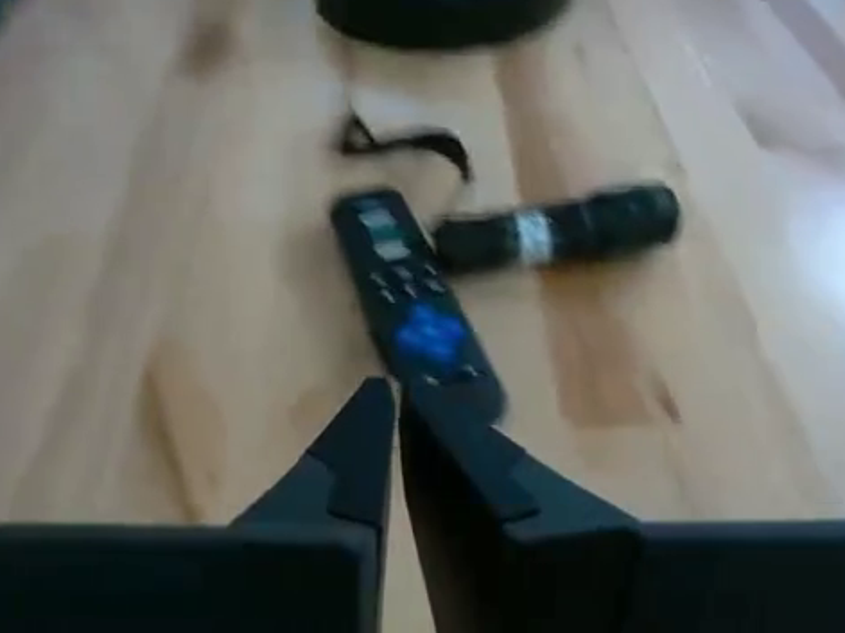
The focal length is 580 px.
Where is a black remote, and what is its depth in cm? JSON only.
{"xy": [408, 311], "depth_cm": 25.6}
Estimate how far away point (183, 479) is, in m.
0.241
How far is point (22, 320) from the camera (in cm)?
30.2
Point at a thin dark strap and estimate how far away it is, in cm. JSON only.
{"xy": [399, 140], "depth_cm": 36.5}
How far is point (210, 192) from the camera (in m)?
0.352
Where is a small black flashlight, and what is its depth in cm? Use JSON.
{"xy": [560, 228], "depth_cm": 28.0}
